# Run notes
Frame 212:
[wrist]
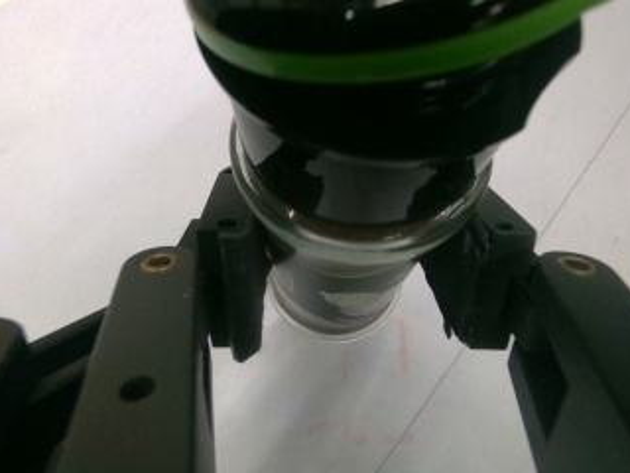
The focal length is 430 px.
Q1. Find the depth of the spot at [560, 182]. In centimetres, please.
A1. Approximately 19.0 cm

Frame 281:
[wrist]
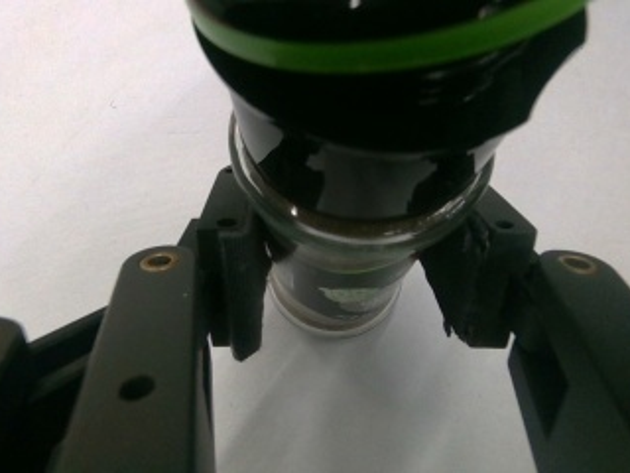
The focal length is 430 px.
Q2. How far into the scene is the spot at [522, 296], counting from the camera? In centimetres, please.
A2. Approximately 6.9 cm

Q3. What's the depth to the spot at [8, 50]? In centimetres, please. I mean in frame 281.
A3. Approximately 17.8 cm

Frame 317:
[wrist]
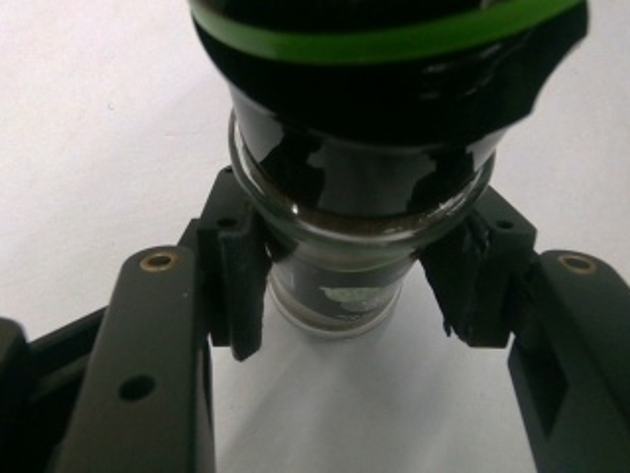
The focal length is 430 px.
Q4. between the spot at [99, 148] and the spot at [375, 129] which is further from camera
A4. The spot at [99, 148]

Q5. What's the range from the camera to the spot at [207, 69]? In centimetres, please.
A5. Approximately 17.4 cm

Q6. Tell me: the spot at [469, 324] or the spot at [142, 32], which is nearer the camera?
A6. The spot at [469, 324]

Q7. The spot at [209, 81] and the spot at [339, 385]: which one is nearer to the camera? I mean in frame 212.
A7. The spot at [339, 385]

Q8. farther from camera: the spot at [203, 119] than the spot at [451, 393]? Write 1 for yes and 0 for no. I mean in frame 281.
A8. 1

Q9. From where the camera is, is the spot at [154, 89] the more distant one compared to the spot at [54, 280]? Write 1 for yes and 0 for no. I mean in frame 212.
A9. 1

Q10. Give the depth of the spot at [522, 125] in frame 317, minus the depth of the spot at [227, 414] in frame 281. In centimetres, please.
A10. 4.1 cm

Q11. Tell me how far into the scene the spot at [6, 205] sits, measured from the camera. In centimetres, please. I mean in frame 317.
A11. Approximately 14.9 cm

